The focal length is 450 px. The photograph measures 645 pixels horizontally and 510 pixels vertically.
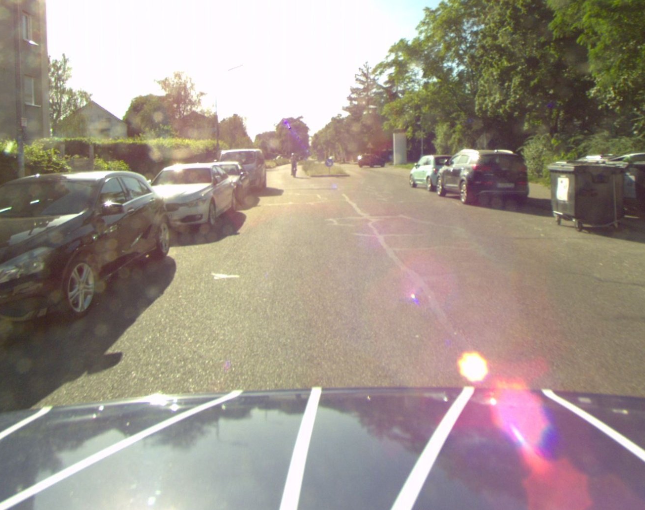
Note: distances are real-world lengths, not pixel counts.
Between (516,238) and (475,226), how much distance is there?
1.24 metres

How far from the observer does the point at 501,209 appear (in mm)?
12884

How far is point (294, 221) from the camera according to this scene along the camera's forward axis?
1141 cm

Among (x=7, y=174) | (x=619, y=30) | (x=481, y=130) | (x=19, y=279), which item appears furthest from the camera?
(x=481, y=130)

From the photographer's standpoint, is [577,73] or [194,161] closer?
[577,73]

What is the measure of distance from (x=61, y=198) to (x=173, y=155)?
18.4 metres

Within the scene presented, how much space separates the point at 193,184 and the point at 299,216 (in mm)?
3032

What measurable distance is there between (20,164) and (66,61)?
4893 cm

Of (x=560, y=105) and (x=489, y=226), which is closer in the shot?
(x=489, y=226)

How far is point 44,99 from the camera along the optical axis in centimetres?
2387

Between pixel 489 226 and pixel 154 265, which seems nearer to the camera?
pixel 154 265

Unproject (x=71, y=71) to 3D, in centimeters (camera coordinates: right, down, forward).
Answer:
(-2996, -2157, 4998)

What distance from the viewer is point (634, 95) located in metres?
12.4

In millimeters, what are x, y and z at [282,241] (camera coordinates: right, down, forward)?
(-772, -316, 8873)

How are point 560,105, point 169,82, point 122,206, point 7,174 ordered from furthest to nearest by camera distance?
1. point 169,82
2. point 560,105
3. point 7,174
4. point 122,206

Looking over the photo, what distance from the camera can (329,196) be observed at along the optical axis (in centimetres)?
1681

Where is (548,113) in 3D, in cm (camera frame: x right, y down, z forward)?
(1025, -639, 1963)

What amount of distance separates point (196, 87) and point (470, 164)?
2006 inches

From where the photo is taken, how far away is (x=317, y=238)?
878cm

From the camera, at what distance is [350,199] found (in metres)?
15.4

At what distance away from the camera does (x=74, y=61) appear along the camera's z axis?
1953 inches

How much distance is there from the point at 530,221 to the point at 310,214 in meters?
5.53

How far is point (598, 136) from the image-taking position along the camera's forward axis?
47.4 feet
